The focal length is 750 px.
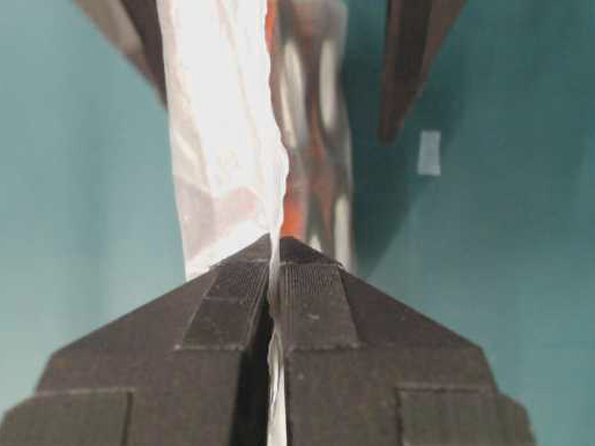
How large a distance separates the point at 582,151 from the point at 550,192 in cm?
1.7

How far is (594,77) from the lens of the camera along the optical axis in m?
0.243

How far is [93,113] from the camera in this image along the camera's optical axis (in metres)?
0.278

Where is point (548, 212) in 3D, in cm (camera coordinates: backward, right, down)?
(-25.5, 8.5, -0.4)

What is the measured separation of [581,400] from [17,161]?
0.744 feet

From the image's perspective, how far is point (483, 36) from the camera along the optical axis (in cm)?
24.8

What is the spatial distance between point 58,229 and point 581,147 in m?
0.193

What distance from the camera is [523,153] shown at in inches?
9.95

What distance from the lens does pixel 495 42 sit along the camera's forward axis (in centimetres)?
24.7

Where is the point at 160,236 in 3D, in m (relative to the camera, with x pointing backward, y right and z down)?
(-0.283, -0.052, 0.005)

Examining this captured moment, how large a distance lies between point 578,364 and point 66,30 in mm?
219

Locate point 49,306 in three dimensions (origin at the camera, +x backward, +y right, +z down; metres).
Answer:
(-0.298, -0.099, 0.033)

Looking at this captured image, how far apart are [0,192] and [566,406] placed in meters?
0.227

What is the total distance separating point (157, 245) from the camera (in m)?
0.284

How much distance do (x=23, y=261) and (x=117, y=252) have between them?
0.040 m

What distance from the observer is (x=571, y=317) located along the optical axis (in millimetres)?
261

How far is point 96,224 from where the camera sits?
28.7cm

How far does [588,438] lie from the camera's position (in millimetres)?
271
